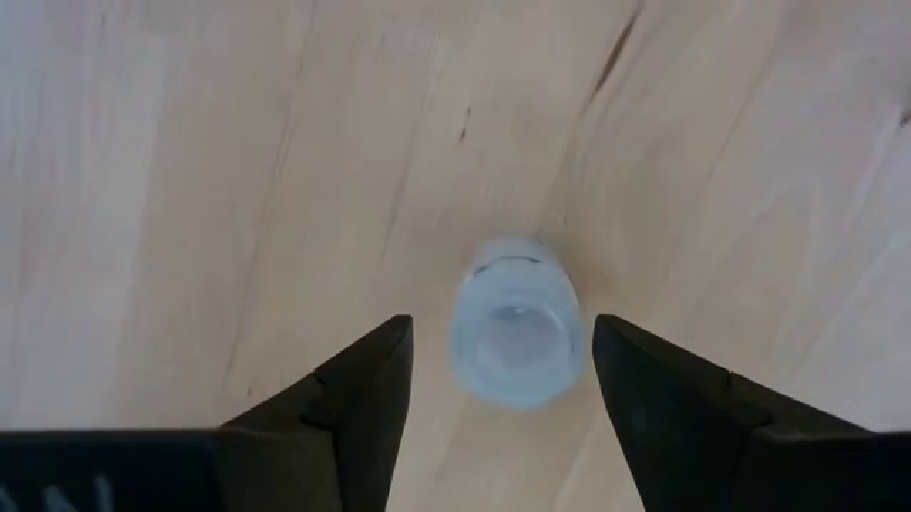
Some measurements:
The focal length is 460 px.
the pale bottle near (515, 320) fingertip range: 0.3 inches.
